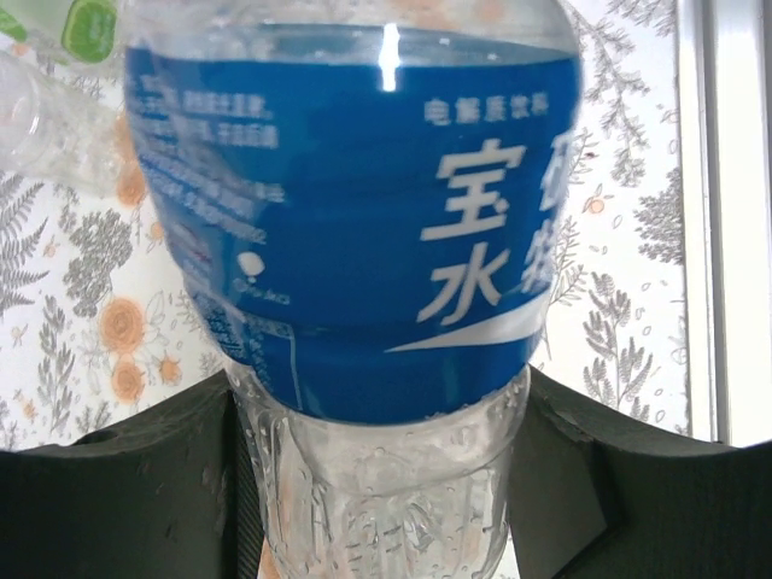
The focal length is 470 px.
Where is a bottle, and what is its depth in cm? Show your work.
Position in the image: (60, 138)
Edges: (53, 180), (77, 90)
Span in the image = sqrt((77 - 53)^2 + (180 - 90)^2) = 93 px
True span ≈ 6.4 cm
Depth = focal length * true span / span in the image = 470 * 6.4 / 93 = 32.3 cm
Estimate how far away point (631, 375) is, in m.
0.268
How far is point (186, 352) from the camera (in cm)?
34.1
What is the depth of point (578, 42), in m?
0.280
